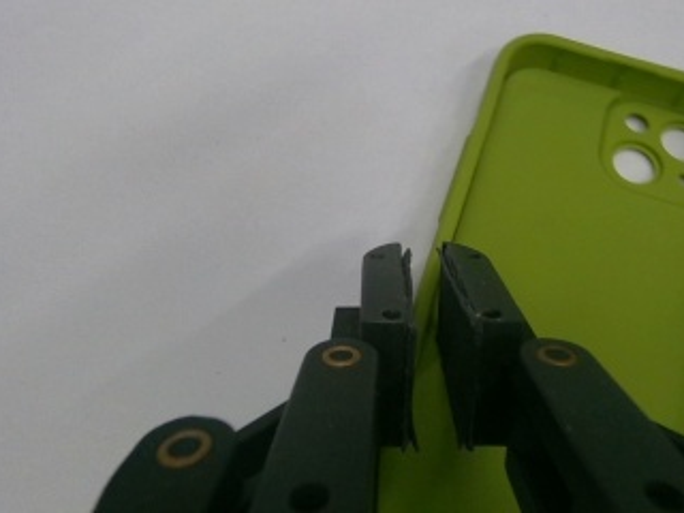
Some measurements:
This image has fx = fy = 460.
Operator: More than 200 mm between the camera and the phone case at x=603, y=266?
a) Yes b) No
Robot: b)
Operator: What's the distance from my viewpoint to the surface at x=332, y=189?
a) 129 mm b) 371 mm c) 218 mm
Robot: a)
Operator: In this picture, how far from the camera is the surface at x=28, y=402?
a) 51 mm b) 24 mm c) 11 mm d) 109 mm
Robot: d)
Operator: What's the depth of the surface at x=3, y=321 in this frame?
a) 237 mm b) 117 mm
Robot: b)
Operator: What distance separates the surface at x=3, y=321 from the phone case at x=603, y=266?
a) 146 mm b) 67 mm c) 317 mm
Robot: a)
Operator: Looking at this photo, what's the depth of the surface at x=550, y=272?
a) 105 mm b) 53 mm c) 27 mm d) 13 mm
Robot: a)
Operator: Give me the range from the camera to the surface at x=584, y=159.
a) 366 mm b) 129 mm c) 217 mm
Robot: b)
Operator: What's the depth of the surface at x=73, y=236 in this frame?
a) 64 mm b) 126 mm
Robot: b)
